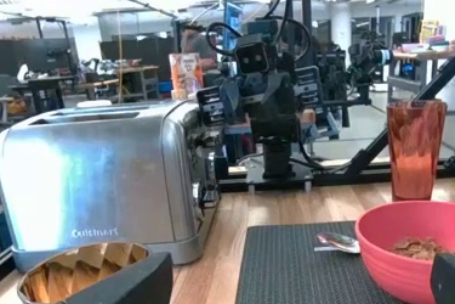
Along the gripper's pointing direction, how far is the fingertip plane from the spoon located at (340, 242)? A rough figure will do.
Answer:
Something like 0.37 m.
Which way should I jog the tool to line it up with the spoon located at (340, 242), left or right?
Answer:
Going by the photo, right.
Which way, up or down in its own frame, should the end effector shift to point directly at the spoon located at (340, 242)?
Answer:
You'd move down.
